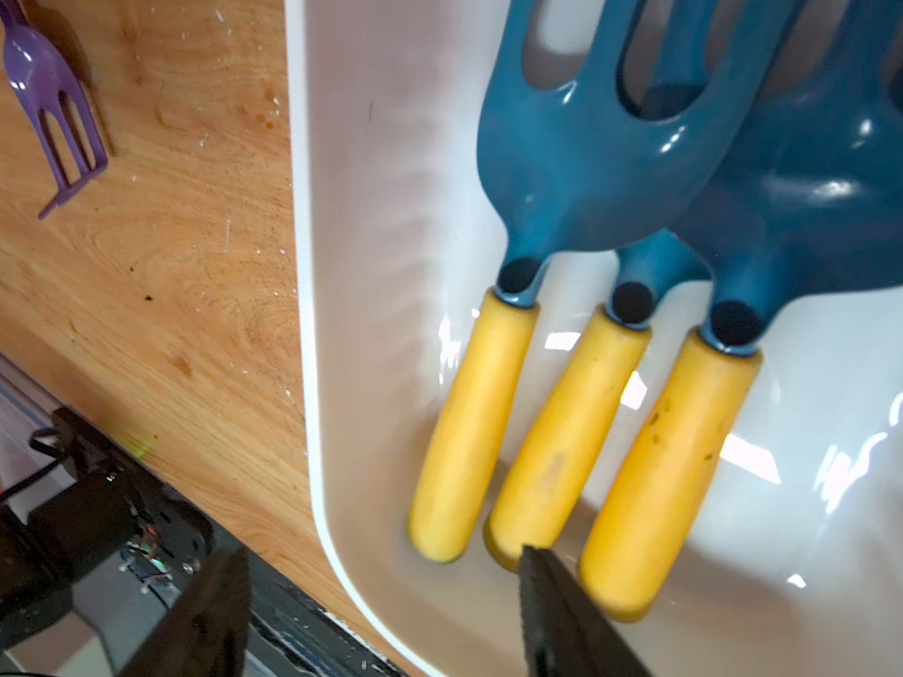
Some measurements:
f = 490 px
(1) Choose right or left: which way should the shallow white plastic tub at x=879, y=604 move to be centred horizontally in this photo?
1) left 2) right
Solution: 1) left
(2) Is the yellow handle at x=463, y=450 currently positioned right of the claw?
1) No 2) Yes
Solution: 2) Yes
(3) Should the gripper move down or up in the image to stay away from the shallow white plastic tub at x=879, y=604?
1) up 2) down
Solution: 1) up
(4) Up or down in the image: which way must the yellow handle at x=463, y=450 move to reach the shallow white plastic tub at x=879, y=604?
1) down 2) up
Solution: 1) down
